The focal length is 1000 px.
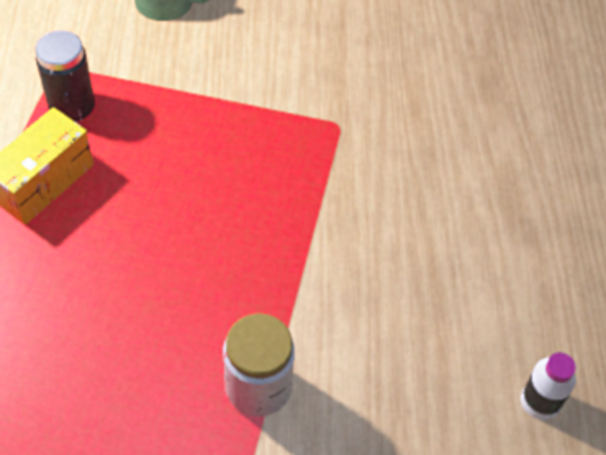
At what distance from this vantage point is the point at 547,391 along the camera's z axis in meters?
1.110

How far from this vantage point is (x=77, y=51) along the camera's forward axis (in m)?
1.275

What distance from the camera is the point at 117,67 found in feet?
4.678

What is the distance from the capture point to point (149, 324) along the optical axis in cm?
120.6

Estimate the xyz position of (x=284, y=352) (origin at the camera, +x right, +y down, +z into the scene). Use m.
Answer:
(-0.020, 0.132, 1.069)

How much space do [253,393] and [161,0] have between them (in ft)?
2.097

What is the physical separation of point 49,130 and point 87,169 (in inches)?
3.27

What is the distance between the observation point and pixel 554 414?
1159 millimetres

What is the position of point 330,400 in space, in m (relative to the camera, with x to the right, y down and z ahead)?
(0.031, 0.198, 1.166)

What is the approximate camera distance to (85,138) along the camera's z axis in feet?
4.187

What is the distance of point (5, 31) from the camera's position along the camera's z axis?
4.774 feet

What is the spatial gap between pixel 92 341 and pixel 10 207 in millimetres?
212

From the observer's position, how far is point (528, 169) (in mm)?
1359

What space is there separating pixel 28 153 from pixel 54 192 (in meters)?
0.069

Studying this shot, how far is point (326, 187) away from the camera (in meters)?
1.328

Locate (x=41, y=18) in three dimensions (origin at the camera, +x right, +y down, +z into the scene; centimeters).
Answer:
(-39.2, -31.3, 147.2)
